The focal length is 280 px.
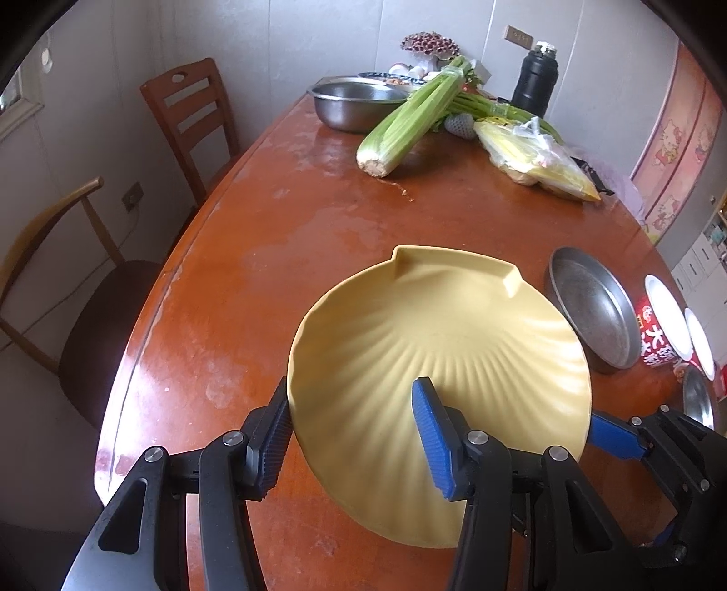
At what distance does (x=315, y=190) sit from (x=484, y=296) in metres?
0.20

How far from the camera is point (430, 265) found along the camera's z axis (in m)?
0.15

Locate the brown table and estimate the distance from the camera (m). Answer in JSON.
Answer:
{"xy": [255, 291], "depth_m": 0.192}

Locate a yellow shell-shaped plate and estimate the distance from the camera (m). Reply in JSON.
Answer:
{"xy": [436, 337], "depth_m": 0.143}

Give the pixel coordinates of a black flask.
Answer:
(534, 77)

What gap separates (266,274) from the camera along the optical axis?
0.660 ft

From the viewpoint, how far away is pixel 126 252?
751mm

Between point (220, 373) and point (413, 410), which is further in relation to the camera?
point (220, 373)

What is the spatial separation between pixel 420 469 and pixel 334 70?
3.773 ft

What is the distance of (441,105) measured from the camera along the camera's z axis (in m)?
0.29

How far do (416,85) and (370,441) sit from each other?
2.526 ft

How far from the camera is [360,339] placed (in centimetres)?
13.3

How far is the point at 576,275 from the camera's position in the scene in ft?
0.75

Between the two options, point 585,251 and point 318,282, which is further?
point 585,251

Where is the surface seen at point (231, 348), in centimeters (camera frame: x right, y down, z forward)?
(-8.1, 2.4, 16.6)

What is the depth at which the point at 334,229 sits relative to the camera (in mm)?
235

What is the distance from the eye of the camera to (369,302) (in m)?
0.14

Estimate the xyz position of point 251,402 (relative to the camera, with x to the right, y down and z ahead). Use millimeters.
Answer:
(-62, 53, 148)

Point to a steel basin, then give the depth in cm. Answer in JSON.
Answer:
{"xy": [355, 102], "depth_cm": 31.1}

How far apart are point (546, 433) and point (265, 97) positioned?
1.23m

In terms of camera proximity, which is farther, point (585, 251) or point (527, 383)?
point (585, 251)
